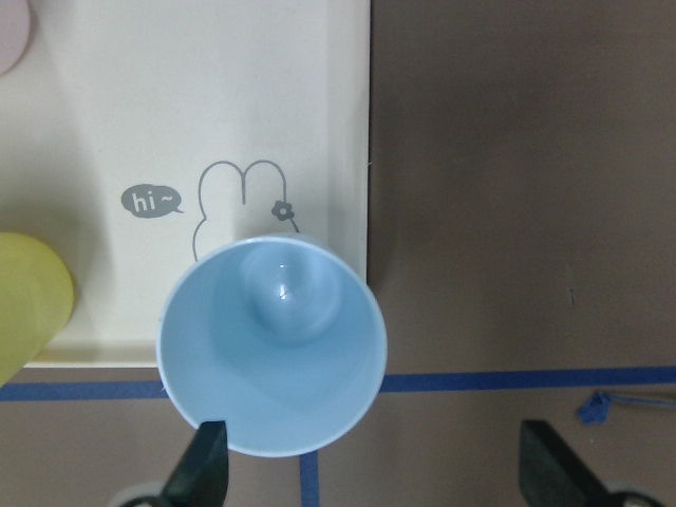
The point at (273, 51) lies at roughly 224mm from the camera.
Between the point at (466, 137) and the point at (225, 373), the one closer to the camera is the point at (225, 373).
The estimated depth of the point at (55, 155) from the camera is 231mm.
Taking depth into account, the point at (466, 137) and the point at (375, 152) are 44mm apart.
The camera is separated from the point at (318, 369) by 214mm.
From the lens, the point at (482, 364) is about 259mm away.
